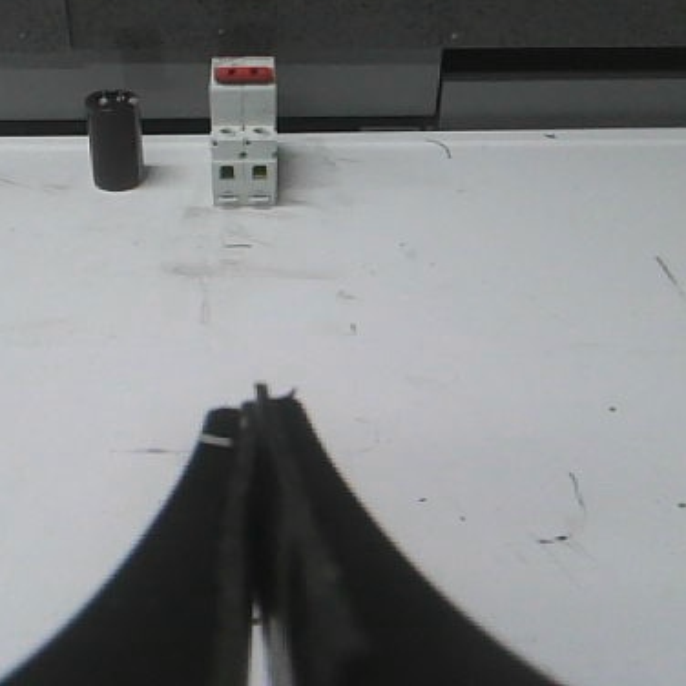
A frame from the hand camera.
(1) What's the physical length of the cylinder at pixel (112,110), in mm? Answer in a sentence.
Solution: The overall length of the cylinder at pixel (112,110) works out to 57 mm.
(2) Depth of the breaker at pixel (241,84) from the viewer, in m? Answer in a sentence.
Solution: Looking through the camera, the breaker at pixel (241,84) is about 0.474 m away.
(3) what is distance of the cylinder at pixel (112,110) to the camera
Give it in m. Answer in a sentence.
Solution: The cylinder at pixel (112,110) sits 0.490 m from the camera.
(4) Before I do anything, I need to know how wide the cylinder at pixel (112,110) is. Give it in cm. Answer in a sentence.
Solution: The span of the cylinder at pixel (112,110) from edge to edge is 2.8 cm.
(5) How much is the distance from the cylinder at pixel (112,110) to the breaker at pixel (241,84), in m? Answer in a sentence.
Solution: The segment joining the cylinder at pixel (112,110) and the breaker at pixel (241,84) has a length of 0.073 m.
